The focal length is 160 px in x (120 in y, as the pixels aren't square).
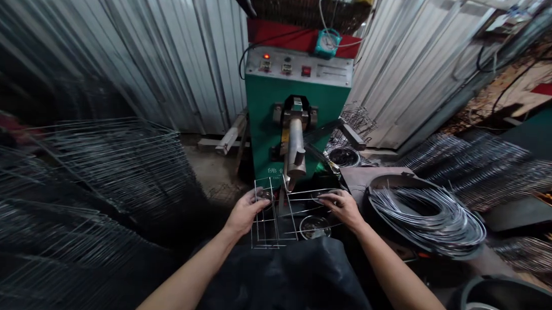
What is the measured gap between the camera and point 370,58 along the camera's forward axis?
0.895 meters

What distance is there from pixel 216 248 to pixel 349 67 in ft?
2.446

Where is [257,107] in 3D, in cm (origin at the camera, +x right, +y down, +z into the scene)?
(-6.5, -23.0, 60.2)

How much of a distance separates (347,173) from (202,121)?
1256 mm

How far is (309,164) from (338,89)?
1.558 ft

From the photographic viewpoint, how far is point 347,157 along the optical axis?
114.0 centimetres

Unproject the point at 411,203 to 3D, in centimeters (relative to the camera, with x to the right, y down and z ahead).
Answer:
(59.1, 28.6, 61.2)

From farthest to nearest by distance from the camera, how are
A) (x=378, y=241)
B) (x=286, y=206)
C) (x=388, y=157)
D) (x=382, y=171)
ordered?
1. (x=388, y=157)
2. (x=286, y=206)
3. (x=382, y=171)
4. (x=378, y=241)

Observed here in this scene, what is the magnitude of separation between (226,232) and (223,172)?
3.555 ft

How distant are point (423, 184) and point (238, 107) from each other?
1325 mm

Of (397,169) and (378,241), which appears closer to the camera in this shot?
(378,241)

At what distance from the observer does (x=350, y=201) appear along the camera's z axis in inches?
13.72

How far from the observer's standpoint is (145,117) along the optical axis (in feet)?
4.710

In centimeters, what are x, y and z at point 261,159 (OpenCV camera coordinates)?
(-7.0, 3.2, 85.3)

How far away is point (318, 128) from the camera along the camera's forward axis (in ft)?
2.098

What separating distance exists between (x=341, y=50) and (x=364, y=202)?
0.760 meters

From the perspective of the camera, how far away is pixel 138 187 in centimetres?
57.1

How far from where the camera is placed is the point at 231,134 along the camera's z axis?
1.757ft

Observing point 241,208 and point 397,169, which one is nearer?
point 241,208

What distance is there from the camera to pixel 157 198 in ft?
2.079

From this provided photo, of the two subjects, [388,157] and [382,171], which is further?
[388,157]

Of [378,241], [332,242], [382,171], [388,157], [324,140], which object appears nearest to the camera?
[378,241]

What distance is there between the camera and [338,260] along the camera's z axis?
402 mm
